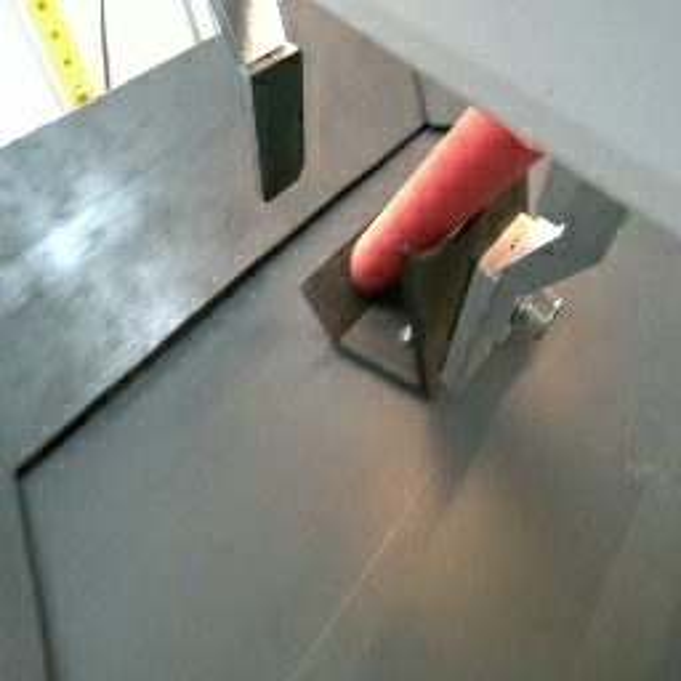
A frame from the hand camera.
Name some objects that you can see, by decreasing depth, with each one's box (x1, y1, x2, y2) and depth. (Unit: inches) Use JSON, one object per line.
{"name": "yellow perforated strip", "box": [24, 0, 96, 109], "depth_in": 17.4}
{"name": "dark metal bracket", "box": [303, 178, 527, 399], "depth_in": 10.4}
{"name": "red cylinder", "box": [351, 109, 540, 293], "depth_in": 7.4}

